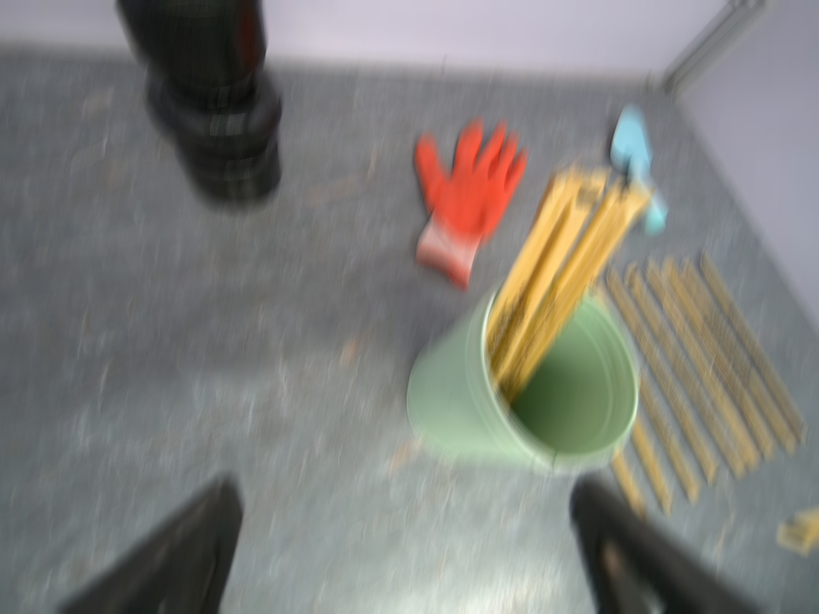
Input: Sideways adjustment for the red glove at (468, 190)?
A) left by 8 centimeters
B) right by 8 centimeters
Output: B
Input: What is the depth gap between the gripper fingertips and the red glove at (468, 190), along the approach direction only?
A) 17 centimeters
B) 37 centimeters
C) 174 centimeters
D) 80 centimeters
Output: B
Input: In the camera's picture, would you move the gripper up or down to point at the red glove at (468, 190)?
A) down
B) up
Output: B
